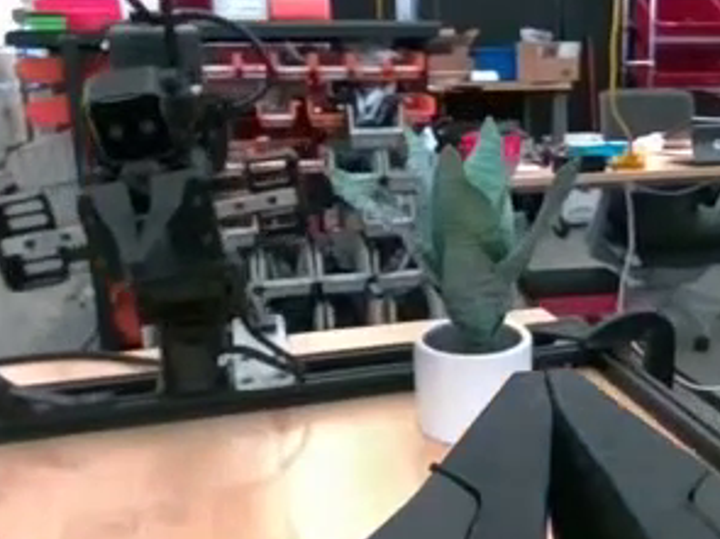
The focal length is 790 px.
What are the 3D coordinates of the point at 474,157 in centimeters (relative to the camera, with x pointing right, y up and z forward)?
(8.0, 7.8, 54.2)

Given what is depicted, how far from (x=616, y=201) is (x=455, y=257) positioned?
7.993 feet

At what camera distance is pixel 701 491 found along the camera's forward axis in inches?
2.57

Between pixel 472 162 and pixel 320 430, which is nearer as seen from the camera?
pixel 472 162

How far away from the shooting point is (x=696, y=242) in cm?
286.8

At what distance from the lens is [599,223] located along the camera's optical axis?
293.8 centimetres

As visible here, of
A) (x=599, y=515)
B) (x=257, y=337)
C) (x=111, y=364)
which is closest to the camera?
(x=599, y=515)

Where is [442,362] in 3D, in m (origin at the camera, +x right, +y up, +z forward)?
(0.064, -0.070, 0.596)

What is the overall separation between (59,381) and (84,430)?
0.08 metres

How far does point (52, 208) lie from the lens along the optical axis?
49.1cm

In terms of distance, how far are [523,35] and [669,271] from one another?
5.459 ft

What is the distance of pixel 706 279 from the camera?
11.235 ft

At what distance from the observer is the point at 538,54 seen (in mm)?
3837

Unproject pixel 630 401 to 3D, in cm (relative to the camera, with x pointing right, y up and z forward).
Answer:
(23.2, -11.3, 65.4)

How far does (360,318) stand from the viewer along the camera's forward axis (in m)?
2.35

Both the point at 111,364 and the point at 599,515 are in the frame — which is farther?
the point at 111,364

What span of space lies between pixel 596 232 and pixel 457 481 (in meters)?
3.04

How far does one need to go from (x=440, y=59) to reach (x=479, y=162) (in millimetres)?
2034

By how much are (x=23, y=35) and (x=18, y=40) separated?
2.5 cm

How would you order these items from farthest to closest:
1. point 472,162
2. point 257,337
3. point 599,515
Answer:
point 257,337
point 472,162
point 599,515

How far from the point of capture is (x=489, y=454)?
7.5 cm

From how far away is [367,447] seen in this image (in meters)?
0.61
